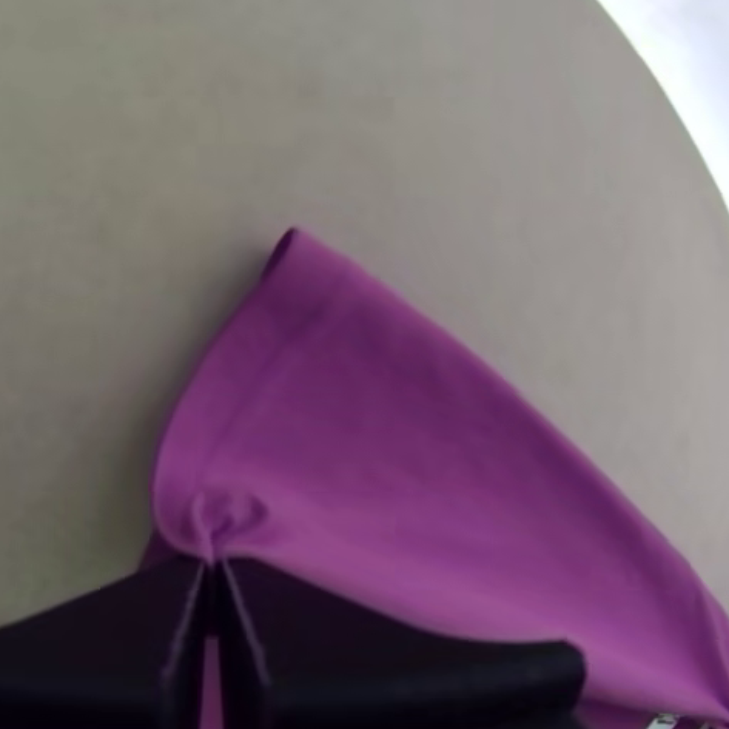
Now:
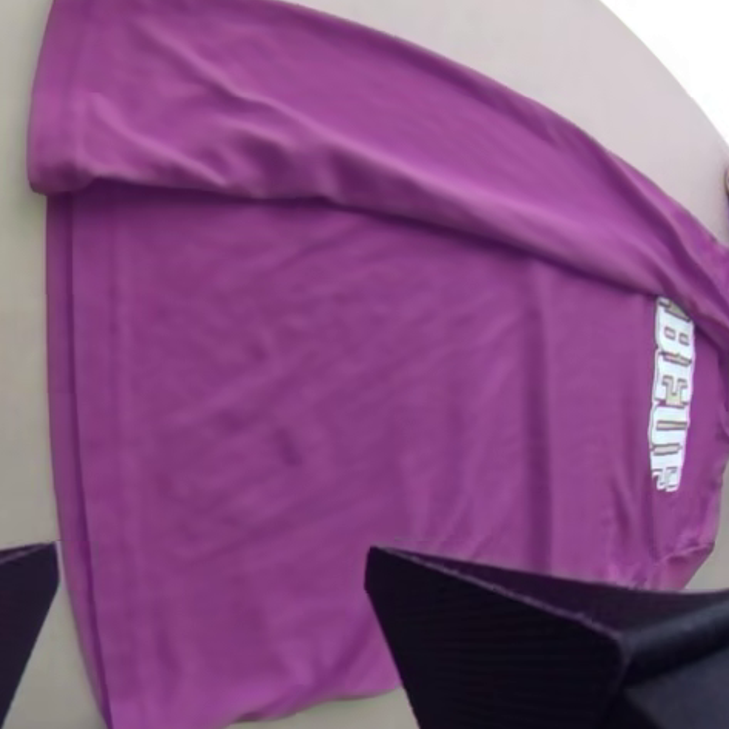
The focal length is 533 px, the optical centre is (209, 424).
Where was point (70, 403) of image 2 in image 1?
out of view
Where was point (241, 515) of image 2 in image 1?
out of view
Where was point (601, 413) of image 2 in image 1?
out of view
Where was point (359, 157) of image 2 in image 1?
hidden
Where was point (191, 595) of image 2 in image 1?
out of view
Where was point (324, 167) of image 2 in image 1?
hidden
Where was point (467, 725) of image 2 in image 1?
on the gripper
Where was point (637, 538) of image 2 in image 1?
out of view
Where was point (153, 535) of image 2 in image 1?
out of view
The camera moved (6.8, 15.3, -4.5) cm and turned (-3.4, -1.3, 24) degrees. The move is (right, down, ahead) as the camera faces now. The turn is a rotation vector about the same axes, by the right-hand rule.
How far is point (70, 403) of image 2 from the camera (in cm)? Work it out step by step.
Match in image 1: out of view, so can't triangulate
Depth by eye ≈ 21.5 cm
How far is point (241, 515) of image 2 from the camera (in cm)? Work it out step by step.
Match in image 1: out of view, so can't triangulate
Depth by eye ≈ 24.0 cm
